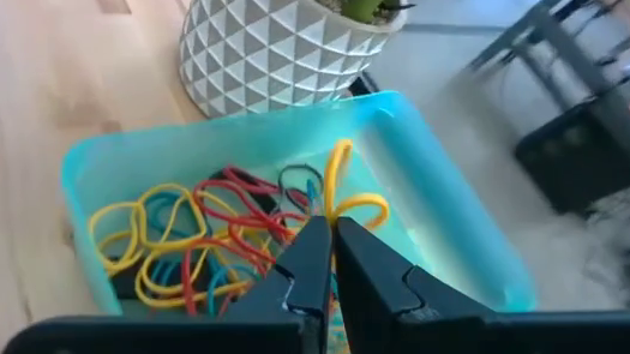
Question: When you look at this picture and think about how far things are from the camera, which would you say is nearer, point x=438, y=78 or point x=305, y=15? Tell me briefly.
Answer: Point x=305, y=15, it seems.

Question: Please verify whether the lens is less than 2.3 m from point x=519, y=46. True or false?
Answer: False.

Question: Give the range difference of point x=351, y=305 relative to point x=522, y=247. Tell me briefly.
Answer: Just about -1.90 m.

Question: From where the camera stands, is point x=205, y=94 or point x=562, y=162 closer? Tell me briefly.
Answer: Point x=205, y=94 sits closer.

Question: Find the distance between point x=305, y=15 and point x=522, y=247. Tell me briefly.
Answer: Straight line: 2.10 m.

